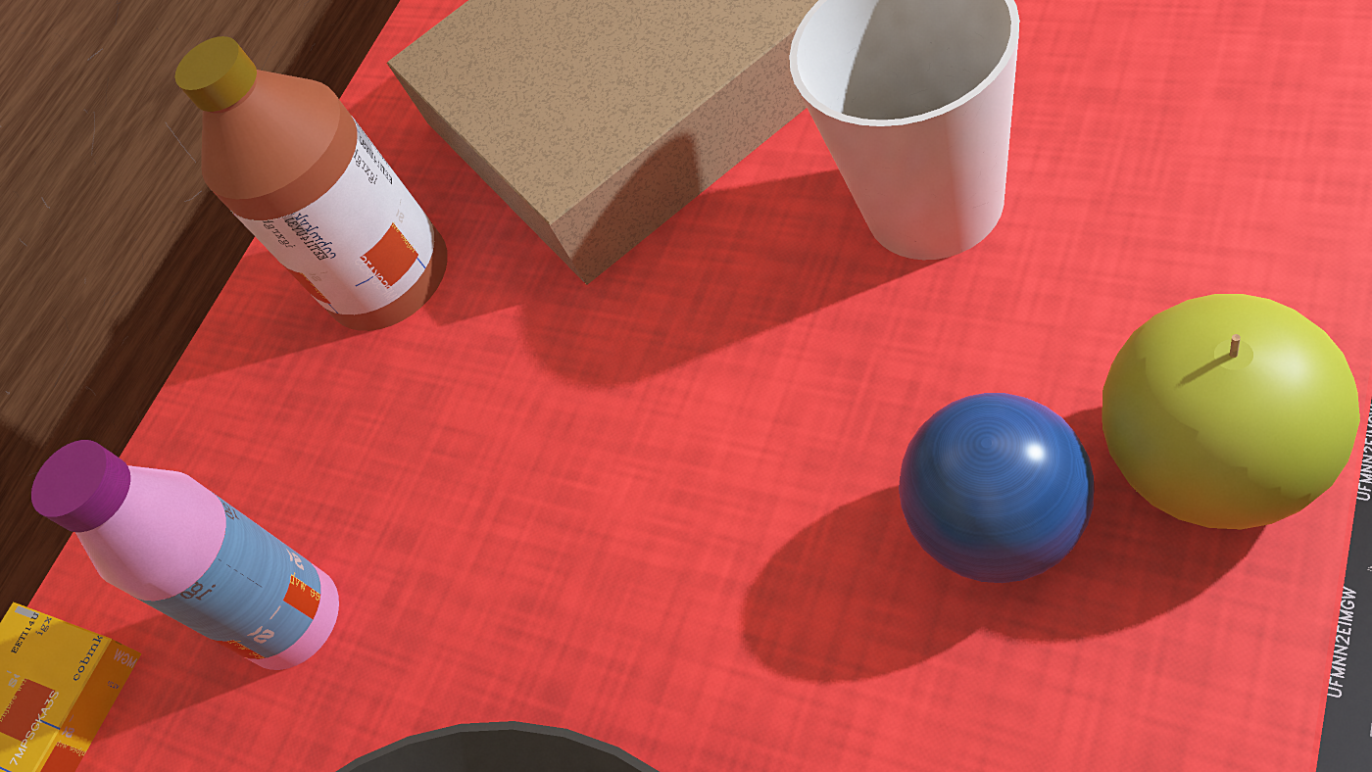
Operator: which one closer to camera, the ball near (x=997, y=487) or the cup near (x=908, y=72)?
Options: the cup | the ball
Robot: the ball
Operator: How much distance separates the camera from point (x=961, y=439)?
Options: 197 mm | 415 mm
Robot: 415 mm
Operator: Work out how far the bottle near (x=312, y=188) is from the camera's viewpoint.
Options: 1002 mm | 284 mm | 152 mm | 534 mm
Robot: 534 mm
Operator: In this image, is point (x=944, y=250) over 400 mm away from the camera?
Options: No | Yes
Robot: Yes
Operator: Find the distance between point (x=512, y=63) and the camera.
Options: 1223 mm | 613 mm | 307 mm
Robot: 613 mm
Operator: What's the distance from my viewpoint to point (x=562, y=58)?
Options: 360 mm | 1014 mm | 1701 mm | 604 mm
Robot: 604 mm
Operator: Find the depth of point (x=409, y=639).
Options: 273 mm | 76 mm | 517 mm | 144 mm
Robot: 517 mm
